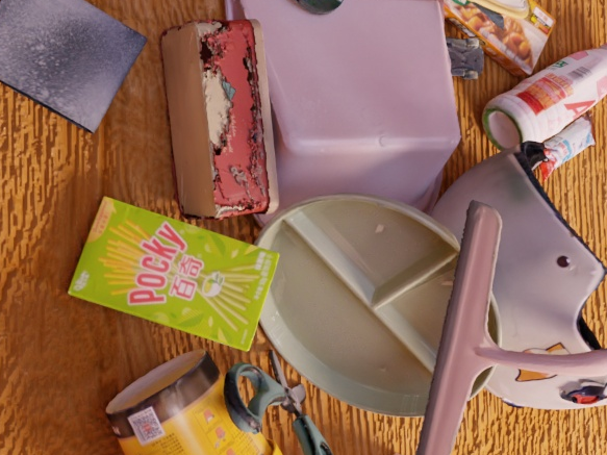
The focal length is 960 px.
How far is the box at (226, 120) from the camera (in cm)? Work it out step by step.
Endpoints: (207, 21), (229, 217)
Actual size ≈ 16.9 cm
Apparent size = √((229 - 207)² + (217 - 21)²) = 197 px
Distance = focal length × actual size / apparent size = 960 × 16.9 / 197 = 82.4 cm
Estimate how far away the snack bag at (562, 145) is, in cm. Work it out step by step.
Endpoints: (537, 166), (592, 125)
Actual size ≈ 7.5 cm
Apparent size = √((592 - 537)² + (166 - 125)²) = 69 px
Distance = focal length × actual size / apparent size = 960 × 7.5 / 69 = 104.3 cm
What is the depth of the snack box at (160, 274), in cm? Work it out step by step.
Endpoints: (84, 243), (265, 302)
Actual size ≈ 15.8 cm
Apparent size = √((265 - 84)² + (302 - 243)²) = 190 px
Distance = focal length × actual size / apparent size = 960 × 15.8 / 190 = 79.8 cm
